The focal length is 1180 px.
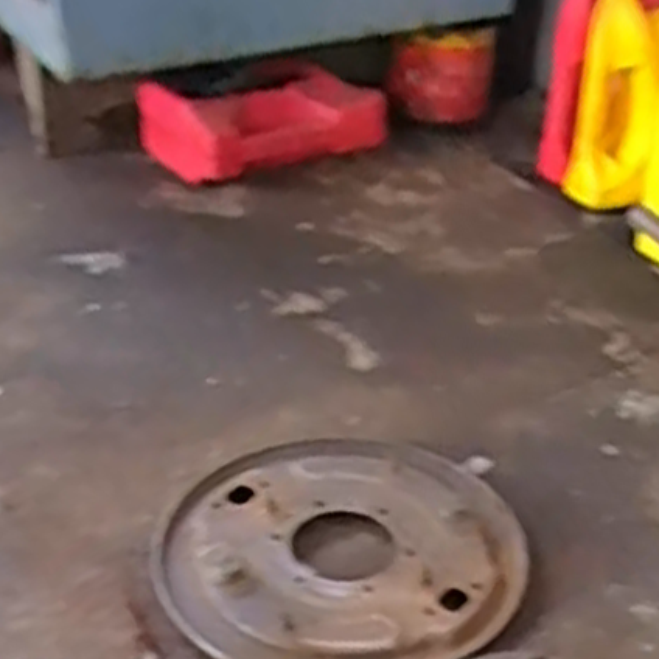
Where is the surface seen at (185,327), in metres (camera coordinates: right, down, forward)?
(-0.140, 0.000, 1.192)

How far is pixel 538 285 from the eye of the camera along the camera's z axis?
1.30 m

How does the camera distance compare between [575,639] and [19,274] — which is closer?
[575,639]

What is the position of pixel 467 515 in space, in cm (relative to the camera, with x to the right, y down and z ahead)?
(11.6, 15.7, 97.8)

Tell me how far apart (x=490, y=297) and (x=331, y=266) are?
175 millimetres

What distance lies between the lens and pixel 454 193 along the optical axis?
56.79 inches

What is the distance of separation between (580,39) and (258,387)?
1.736 ft

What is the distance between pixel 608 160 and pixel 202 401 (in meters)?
0.55

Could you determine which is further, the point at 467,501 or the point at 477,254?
the point at 477,254

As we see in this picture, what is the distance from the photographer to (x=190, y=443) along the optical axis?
3.492 feet

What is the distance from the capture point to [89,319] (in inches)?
47.15

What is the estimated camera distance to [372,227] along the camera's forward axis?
136.6cm

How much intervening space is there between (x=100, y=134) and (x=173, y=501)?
532mm

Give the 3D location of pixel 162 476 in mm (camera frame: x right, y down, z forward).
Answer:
(-144, 129, 1031)

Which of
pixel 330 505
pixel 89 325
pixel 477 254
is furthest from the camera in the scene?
pixel 477 254

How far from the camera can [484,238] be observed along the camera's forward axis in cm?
137.3

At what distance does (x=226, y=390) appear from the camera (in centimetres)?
112.8

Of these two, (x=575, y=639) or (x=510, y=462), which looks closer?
(x=575, y=639)

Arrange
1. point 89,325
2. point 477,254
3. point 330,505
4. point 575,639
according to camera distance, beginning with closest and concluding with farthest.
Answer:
point 575,639 < point 330,505 < point 89,325 < point 477,254

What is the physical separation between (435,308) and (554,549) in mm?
372

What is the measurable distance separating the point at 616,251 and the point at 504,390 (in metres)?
0.29

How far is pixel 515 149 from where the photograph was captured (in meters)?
1.50

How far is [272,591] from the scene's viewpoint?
0.90 metres
